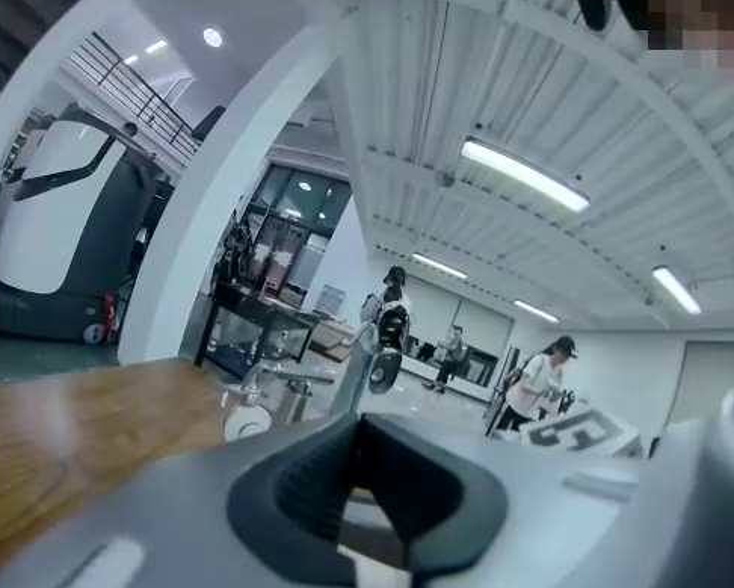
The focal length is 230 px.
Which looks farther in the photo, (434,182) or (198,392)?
(434,182)

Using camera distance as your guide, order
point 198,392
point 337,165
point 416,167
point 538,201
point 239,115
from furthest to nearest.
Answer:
point 337,165 → point 416,167 → point 538,201 → point 239,115 → point 198,392

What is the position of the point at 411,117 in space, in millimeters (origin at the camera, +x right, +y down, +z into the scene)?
(409, -1565, 1721)

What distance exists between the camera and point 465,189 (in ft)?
7.449

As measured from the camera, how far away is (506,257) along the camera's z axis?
3282 millimetres

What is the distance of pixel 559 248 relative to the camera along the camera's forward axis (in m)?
2.171

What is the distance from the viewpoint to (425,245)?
4.016 meters

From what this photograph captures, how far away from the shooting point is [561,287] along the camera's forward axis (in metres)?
3.141

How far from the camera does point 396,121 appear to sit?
183.0cm

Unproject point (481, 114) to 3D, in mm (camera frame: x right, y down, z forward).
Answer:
(891, -1385, 1404)

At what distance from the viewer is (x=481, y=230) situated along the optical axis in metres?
2.974

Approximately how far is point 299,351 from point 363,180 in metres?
2.186

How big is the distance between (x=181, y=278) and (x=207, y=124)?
116.4 centimetres

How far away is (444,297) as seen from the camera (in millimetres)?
4634

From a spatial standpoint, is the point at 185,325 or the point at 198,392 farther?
the point at 185,325

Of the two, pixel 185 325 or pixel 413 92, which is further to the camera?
pixel 413 92

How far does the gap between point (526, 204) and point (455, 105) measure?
130.6 cm

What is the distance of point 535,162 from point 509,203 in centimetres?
67.8

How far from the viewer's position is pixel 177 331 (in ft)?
2.892

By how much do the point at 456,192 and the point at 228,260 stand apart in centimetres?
323.0

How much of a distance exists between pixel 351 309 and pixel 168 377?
4.502m

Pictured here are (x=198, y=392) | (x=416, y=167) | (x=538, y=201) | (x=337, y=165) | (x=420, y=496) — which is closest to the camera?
(x=420, y=496)

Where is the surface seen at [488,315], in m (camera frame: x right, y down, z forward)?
(2.554, 0.433, 4.484)
